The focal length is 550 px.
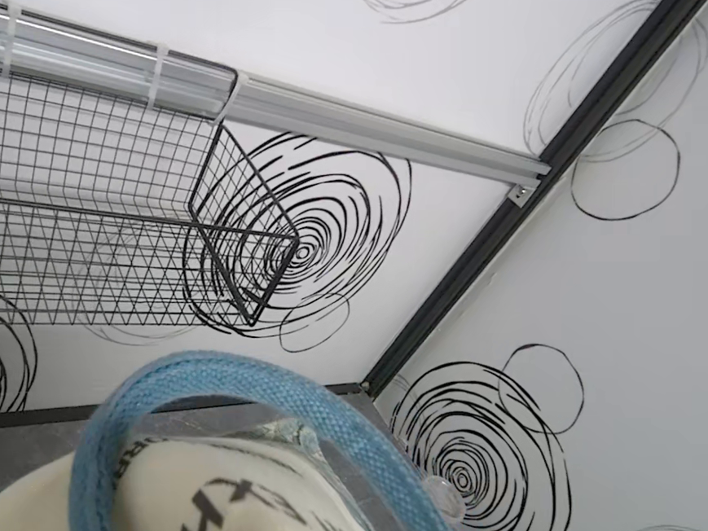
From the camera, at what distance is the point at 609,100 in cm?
80.6

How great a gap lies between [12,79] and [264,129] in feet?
0.822

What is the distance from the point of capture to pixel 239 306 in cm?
70.6

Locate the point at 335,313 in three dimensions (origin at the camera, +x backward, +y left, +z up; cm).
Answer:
(-84.1, 3.5, -6.9)

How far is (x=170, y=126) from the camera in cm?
46.8

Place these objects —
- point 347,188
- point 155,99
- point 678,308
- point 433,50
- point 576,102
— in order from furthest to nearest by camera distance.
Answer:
point 576,102
point 678,308
point 347,188
point 433,50
point 155,99

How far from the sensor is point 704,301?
0.734m

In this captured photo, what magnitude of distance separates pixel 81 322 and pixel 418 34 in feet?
1.490

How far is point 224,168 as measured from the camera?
566 millimetres

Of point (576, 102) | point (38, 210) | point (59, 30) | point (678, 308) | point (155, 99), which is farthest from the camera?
point (576, 102)

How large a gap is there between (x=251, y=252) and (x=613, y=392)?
1.605 feet

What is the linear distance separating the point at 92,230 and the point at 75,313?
11.1 centimetres

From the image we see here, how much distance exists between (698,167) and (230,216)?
0.532m

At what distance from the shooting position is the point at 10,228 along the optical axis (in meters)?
0.468

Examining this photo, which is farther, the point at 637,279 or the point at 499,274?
the point at 499,274

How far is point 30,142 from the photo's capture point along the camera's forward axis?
1.355ft

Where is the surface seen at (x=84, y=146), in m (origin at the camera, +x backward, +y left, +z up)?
(-0.441, 0.230, 0.097)

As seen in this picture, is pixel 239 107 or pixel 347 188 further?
pixel 347 188

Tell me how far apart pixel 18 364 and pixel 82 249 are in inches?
6.58

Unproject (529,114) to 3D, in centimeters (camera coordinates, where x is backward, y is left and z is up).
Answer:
(-77.5, -19.8, 16.7)

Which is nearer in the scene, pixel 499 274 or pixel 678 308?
pixel 678 308

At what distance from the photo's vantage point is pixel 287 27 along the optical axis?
1.655ft

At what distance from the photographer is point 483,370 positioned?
90.9cm
